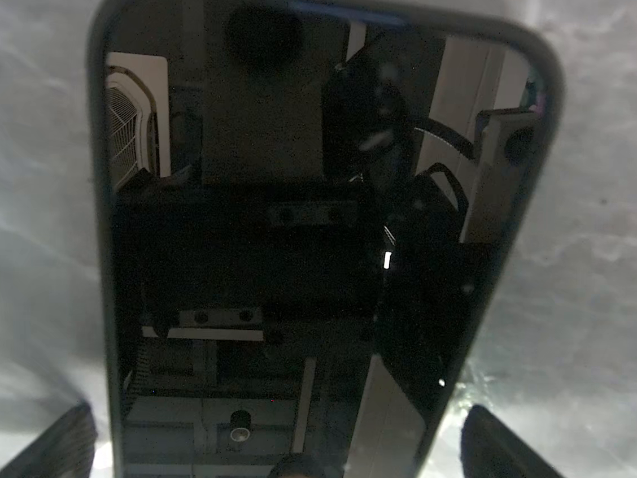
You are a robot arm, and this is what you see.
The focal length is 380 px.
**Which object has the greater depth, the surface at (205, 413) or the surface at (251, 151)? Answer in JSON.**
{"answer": "surface at (205, 413)"}

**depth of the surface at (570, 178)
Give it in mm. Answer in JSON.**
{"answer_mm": 83}

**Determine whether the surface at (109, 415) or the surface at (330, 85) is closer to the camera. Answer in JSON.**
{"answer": "surface at (330, 85)"}

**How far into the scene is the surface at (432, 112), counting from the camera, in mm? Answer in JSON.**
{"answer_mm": 72}

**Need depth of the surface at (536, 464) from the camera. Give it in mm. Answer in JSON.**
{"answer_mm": 78}

